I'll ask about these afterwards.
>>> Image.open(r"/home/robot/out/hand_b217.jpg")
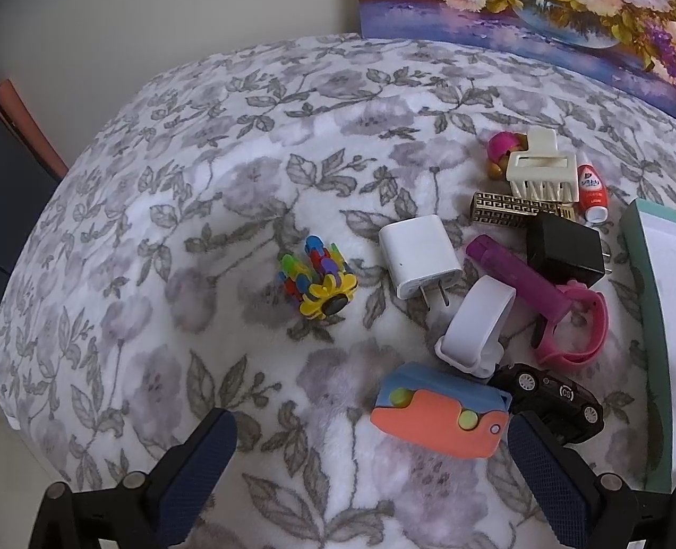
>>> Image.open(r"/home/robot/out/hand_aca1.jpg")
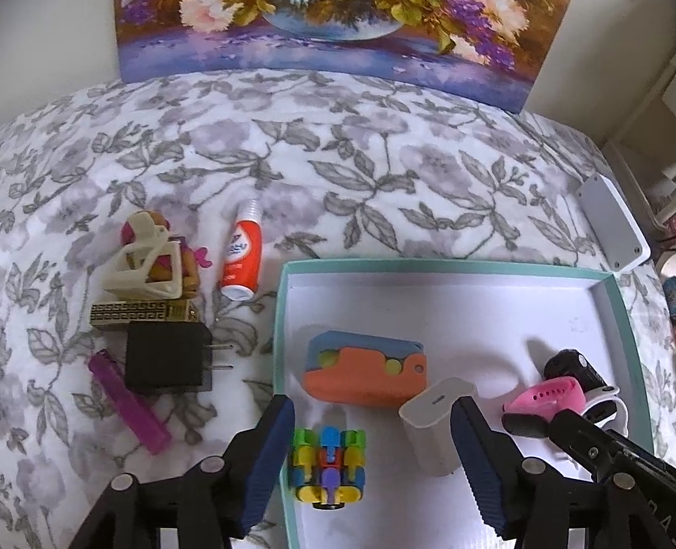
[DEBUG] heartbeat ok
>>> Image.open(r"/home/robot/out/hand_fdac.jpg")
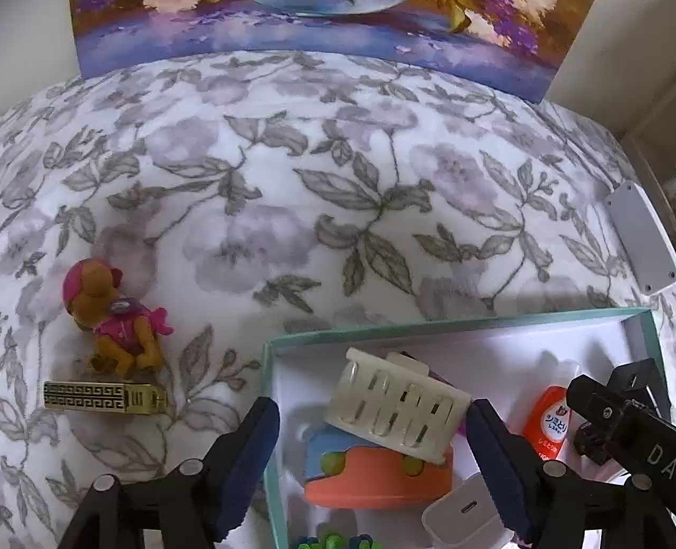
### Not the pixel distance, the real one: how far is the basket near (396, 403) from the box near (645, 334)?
About 24.0 cm.

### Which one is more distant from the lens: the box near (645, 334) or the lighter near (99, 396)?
The box.

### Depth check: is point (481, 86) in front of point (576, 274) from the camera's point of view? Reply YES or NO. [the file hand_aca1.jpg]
NO.

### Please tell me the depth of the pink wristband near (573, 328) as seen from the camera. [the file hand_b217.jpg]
About 17.3 cm.

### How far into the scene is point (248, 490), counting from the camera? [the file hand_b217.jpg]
About 16.2 cm.

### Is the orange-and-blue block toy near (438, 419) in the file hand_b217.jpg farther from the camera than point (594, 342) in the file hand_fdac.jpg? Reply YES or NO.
NO.

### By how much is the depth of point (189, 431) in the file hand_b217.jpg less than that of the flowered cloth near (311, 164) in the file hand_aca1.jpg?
9.0 cm.

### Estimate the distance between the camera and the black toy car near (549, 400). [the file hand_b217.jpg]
About 13.2 cm.

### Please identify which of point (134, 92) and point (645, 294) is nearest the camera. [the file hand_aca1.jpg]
Point (645, 294).

